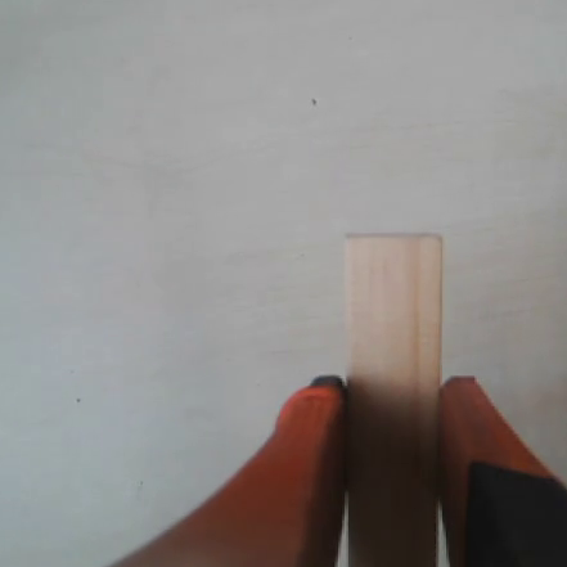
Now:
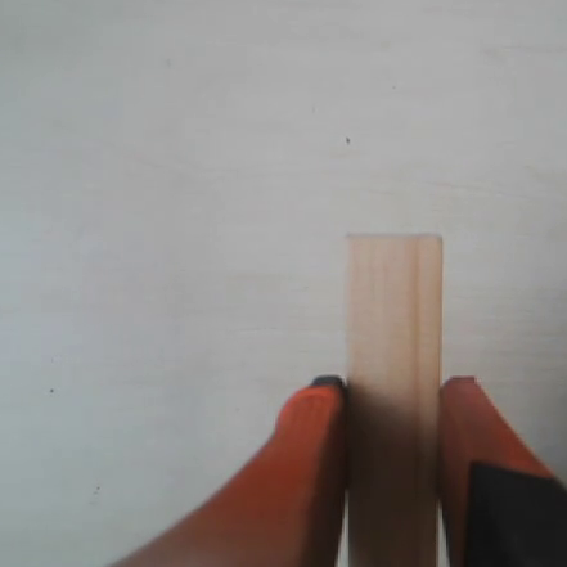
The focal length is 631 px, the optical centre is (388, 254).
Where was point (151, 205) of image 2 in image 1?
[133, 205]
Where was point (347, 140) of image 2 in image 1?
[313, 101]
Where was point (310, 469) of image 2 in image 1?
on the gripper
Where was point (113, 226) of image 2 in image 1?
[102, 233]
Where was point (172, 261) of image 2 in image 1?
[166, 255]
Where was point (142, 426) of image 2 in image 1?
[170, 417]
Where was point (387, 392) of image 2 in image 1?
moved
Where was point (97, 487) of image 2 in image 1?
[140, 482]
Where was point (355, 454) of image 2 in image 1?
on the gripper
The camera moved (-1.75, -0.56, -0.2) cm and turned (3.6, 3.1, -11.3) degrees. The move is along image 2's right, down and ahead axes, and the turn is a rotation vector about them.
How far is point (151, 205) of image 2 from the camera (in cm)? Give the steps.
In image 1: (133, 205)
Lens distortion: small
Without the rotation = (133, 205) rotated by (-3.6, -3.1, 11.3) degrees = (105, 191)
Disparity in x = 105 − 151 = -46 px
Pixels from centre = 105 − 388 = -283 px
Depth = (focal length × move right − pixels from centre × move ahead) / disparity = (631 × (-1.75) − (-283) × (-0.2)) / (-46) = (-1104.25 − 56.6) / (-46) = -1160.85 / (-46) = 25.2 cm
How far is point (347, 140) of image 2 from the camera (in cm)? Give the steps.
In image 1: (313, 101)
Lens distortion: small
Without the rotation = (313, 101) rotated by (-3.6, -3.1, 11.3) degrees = (307, 126)
Disparity in x = 307 − 347 = -40 px
Pixels from centre = 307 − 388 = -81 px
Depth = (focal length × move right − pixels from centre × move ahead) / disparity = (631 × (-1.75) − (-81) × (-0.2)) / (-40) = (-1104.25 − 16.2) / (-40) = -1120.45 / (-40) = 28.0 cm
